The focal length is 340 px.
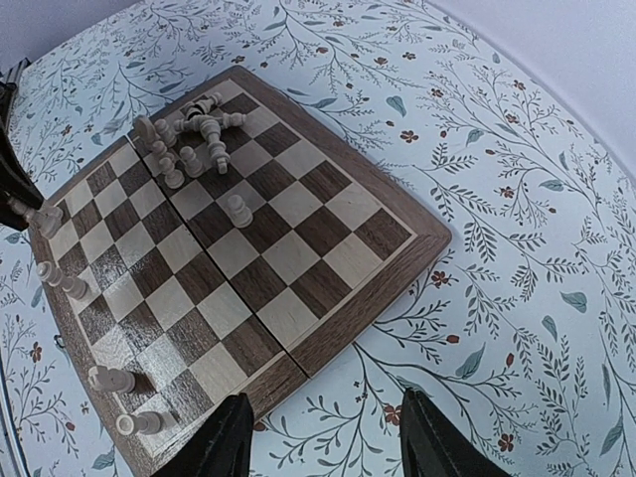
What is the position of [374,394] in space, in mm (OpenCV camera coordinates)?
(37, 108, 213)

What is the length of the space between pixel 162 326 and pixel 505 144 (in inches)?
13.76

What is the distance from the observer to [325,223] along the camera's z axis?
9.54 inches

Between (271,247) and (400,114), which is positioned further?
(400,114)

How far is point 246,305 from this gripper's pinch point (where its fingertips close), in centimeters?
13.4

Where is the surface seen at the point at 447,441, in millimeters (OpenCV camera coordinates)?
(29, 47, 64)

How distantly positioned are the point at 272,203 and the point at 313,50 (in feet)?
0.799

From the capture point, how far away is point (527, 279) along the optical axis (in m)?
0.242

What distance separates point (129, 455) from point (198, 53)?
455mm

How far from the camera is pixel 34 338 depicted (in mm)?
231

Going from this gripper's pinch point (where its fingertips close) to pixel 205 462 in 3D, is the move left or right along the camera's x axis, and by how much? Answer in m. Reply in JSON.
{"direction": "left", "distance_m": 0.027}

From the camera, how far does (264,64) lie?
1.210 feet

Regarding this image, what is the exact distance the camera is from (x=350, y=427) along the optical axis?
0.667 feet

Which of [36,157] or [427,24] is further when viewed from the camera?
[427,24]

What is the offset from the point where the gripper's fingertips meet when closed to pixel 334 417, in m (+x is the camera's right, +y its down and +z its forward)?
(0.009, 0.071, 0.113)

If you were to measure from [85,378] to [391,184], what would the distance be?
0.278 m

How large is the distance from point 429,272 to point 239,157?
0.587 feet

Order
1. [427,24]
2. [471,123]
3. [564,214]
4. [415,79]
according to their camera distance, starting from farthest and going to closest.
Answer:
[427,24] → [415,79] → [471,123] → [564,214]

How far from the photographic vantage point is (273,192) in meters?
0.256

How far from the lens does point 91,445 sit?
19.3 centimetres

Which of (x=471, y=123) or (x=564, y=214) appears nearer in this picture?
(x=564, y=214)

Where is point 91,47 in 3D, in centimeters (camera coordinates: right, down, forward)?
(-40.9, -33.9, 44.7)

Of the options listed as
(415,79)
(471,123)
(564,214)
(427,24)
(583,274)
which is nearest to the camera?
(583,274)

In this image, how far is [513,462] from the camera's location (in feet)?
0.593

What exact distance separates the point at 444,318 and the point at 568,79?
1.229 ft

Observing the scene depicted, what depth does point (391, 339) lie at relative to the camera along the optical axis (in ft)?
0.752

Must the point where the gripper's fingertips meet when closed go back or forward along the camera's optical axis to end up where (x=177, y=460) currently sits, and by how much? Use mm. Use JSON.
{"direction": "back", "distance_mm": 35}
